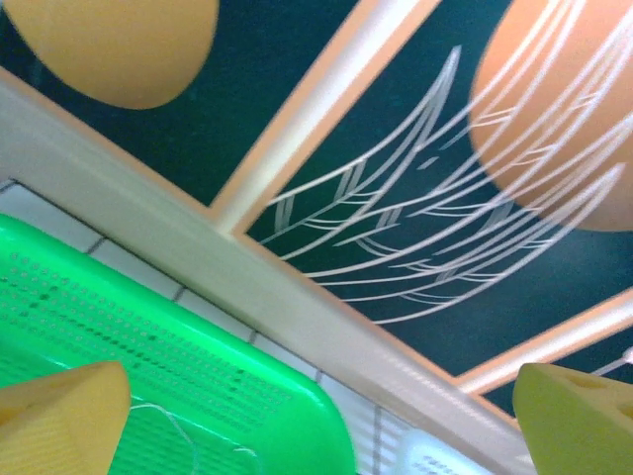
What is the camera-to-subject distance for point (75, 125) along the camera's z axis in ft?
1.151

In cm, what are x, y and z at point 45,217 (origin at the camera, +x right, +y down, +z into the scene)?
(-27.4, -2.3, 39.4)

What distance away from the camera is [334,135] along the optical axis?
0.320 m

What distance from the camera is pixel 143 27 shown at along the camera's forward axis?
0.965 ft

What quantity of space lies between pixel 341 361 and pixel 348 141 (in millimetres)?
276

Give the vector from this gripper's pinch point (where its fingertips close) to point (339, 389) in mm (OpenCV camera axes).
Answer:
(31, 156, 403)

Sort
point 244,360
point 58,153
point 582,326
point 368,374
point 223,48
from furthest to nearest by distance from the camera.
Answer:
point 368,374 → point 582,326 → point 58,153 → point 244,360 → point 223,48

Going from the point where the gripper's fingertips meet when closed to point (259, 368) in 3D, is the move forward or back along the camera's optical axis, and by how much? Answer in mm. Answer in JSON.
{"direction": "forward", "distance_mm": 236}

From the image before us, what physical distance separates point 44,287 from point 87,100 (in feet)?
0.537

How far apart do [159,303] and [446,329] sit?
295mm

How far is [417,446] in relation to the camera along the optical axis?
0.374 m

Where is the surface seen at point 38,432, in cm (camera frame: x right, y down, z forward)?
(-4.7, 3.3, 6.5)

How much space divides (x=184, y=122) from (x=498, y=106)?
25.2cm

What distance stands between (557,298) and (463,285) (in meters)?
0.091

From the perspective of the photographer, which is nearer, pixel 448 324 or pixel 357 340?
pixel 448 324

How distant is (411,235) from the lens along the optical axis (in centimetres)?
36.3

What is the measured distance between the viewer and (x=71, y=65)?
1.051 ft

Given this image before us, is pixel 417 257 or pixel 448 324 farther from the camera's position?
pixel 448 324

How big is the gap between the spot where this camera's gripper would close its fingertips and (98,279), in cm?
25.1

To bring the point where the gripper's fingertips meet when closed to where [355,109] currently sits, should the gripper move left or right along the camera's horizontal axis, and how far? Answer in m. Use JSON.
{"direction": "right", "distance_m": 0.031}

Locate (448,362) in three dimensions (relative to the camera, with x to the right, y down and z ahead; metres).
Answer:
(0.157, 0.144, 0.455)

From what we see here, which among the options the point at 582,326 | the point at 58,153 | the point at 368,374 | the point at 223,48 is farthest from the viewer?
the point at 368,374

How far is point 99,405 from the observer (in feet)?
0.271

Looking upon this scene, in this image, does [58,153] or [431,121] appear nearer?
[431,121]

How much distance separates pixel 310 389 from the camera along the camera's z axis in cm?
34.2

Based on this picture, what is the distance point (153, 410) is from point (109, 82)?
11.11 inches

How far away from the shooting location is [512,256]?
14.16 inches
